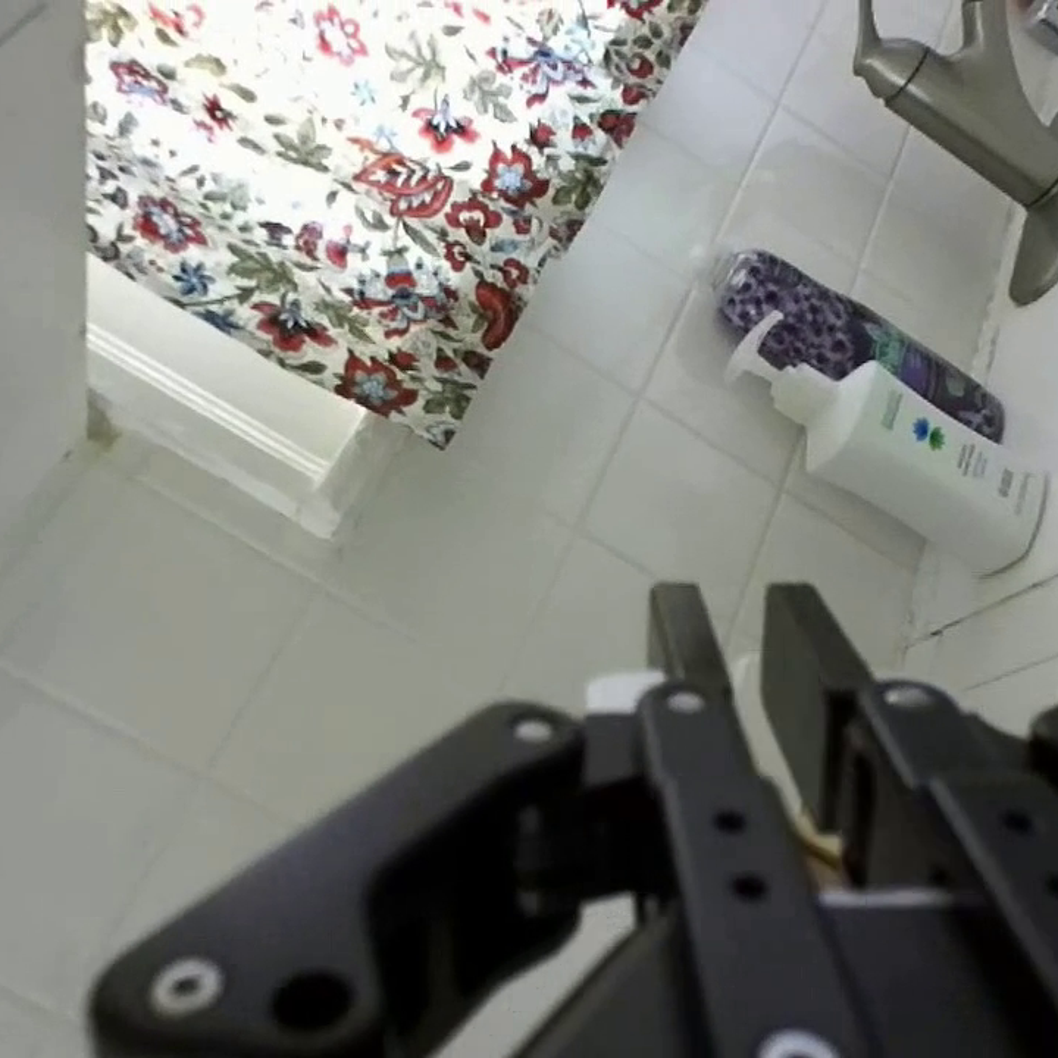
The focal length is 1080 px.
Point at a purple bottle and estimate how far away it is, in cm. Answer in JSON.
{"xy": [845, 331], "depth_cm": 72.9}
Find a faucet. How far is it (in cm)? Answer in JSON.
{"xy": [977, 118], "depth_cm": 85.6}
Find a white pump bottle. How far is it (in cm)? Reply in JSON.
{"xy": [926, 456], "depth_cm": 62.8}
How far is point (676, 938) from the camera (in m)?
0.09
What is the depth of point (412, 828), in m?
0.10
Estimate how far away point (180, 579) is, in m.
0.54
